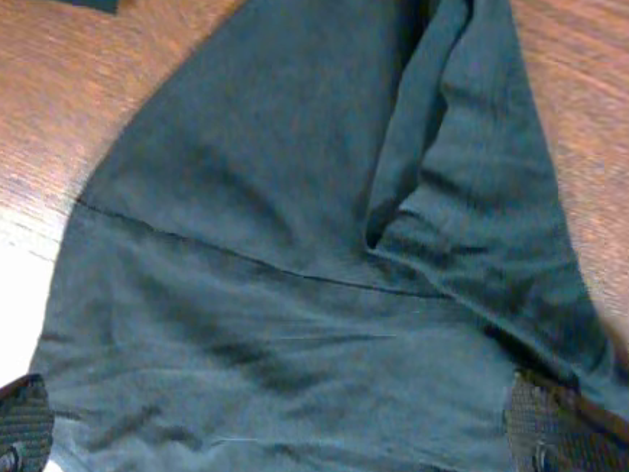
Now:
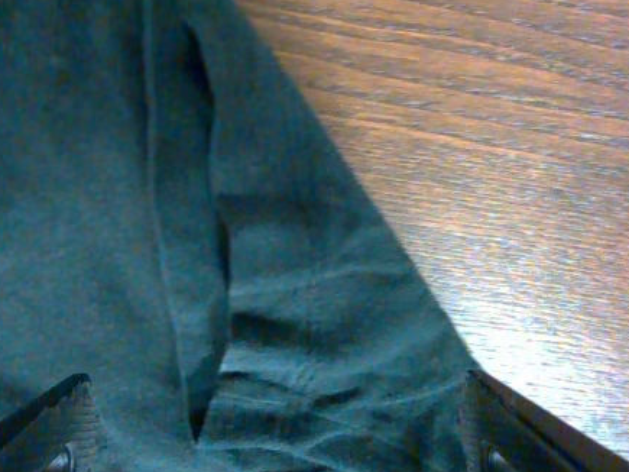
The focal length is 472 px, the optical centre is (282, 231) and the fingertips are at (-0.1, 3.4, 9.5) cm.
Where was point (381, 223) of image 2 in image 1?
[540, 133]
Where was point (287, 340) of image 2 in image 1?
[452, 197]
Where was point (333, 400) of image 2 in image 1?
[467, 250]
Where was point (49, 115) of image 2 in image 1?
[341, 7]
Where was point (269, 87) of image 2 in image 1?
[500, 20]
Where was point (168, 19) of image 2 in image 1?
out of view
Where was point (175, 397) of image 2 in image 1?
[358, 223]
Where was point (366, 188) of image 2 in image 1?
[537, 107]
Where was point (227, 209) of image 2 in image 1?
[448, 93]
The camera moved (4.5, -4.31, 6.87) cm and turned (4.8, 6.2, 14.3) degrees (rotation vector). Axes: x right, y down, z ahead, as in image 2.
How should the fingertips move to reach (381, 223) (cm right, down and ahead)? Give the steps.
Match in image 1: (540, 133)
Lens distortion: small
Corrected for the turn = (540, 133) rotated by (-4.8, -6.2, -14.3) degrees = (449, 127)
Shift in y = 127 - 223 = -96 px
Pixels from centre = 127 - 231 = -104 px
Depth = (focal length × move down - pixels from centre × move ahead) / shift = (472 × (-4.31) - (-104) × 6.87) / (-96) = (-2034.32 - (-714.48)) / (-96) = -1319.84 / (-96) = 13.7 cm
Right of the camera = (x - centre x) × depth / focal length = (381 - 282) × 13.7 / 472 = 2.9 cm
Down from the camera = (y - centre y) × depth / focal length = (223 - 231) × 13.7 / 472 = -0.2 cm
From the fingertips = (right, down, depth) - fingertips = (2.9, -0.2, 13.7) - (-0.1, 3.4, 9.5) = (3.0, -3.6, 4.2) cm
Is that point where the fingertips would close? no
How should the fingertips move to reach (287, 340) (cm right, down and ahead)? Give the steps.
Match in image 1: (452, 197)
Lens distortion: small
Corrected for the turn = (452, 197) rotated by (-4.8, -6.2, -14.3) degrees = (388, 203)
Shift in y = 203 - 340 = -137 px
Pixels from centre = 203 - 231 = -28 px
Depth = (focal length × move down - pixels from centre × move ahead) / shift = (472 × (-4.31) - (-28) × 6.87) / (-137) = (-2034.32 - (-192.36)) / (-137) = -1841.96 / (-137) = 13.4 cm
Right of the camera = (x - centre x) × depth / focal length = (287 - 282) × 13.4 / 472 = 0.1 cm
Down from the camera = (y - centre y) × depth / focal length = (340 - 231) × 13.4 / 472 = 3.1 cm
From the fingertips = (right, down, depth) - fingertips = (0.1, 3.1, 13.4) - (-0.1, 3.4, 9.5) = (0.2, -0.3, 3.9) cm
Is that point where the fingertips would close? no
